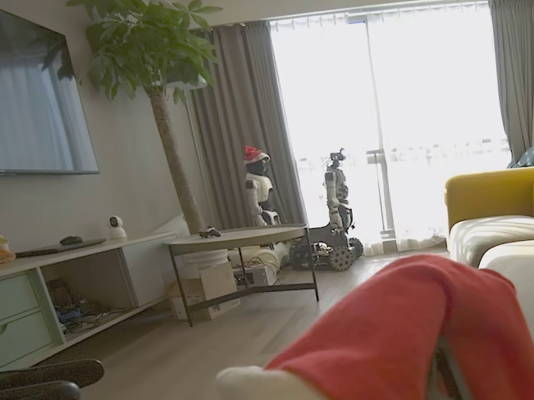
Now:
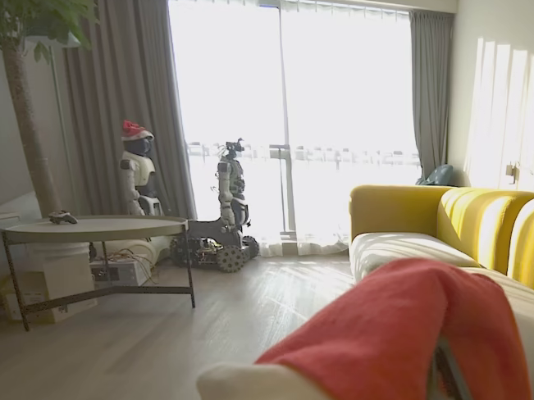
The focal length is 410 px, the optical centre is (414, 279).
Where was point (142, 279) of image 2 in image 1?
[271, 281]
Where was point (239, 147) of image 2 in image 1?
[342, 156]
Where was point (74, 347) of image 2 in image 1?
[231, 335]
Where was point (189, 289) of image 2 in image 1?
[313, 285]
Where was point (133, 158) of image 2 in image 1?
[255, 178]
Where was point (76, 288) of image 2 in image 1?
[224, 290]
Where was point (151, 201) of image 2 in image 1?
[271, 214]
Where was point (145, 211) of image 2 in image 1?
[268, 223]
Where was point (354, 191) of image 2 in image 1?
[449, 182]
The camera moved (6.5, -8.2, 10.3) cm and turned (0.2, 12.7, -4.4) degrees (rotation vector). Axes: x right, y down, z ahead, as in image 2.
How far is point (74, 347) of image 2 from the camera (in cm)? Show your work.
Match in image 1: (231, 335)
Lens distortion: too large to triangulate
Depth by eye ~ 162.7 cm
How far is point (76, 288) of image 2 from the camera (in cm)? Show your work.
Match in image 1: (224, 290)
Lens distortion: too large to triangulate
Depth by eye ~ 198.8 cm
